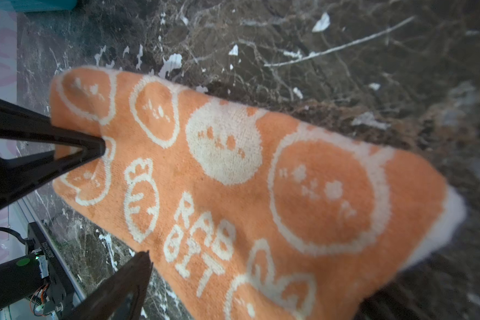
[request] Sideways move to line up with the teal basket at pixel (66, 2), please. Use a full sentence.
[reply] Laterally, the teal basket lies away from the gripper tips by 19.8 centimetres left.
[request] Sideways move to line up with the orange towel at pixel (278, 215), please. Use a full sentence.
[reply] Laterally, the orange towel lies away from the gripper tips by 2.1 centimetres right.
[request] Find the depth of the orange towel. Use a full sentence.
[reply] The orange towel lies at roughly 9.4 centimetres from the camera.
[request] Report the teal basket's offset above or below the gripper's aim line in the gripper's own frame. Use a full sentence.
[reply] In the end effector frame, the vertical misalignment between the approach axis and the teal basket is 14.2 centimetres up.
